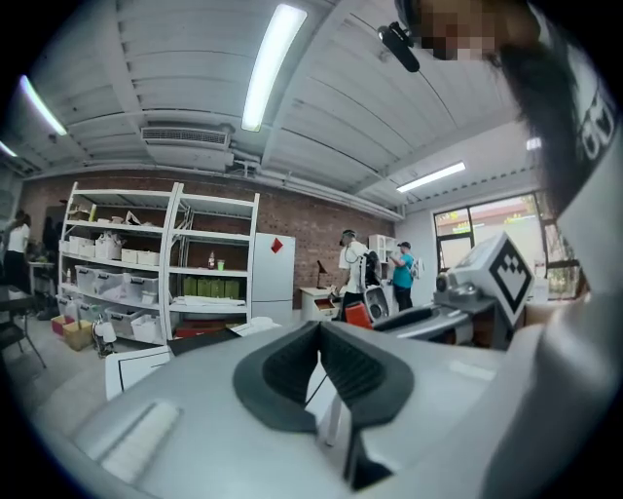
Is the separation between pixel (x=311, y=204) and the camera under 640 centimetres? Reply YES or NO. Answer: YES.
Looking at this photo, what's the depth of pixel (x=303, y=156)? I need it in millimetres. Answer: 2245 millimetres.
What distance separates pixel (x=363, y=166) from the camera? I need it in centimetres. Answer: 227.1 centimetres.
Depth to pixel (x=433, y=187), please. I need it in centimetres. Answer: 278.7 centimetres.
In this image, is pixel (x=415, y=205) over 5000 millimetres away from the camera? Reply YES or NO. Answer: NO.
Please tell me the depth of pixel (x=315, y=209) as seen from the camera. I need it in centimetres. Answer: 296.8 centimetres.
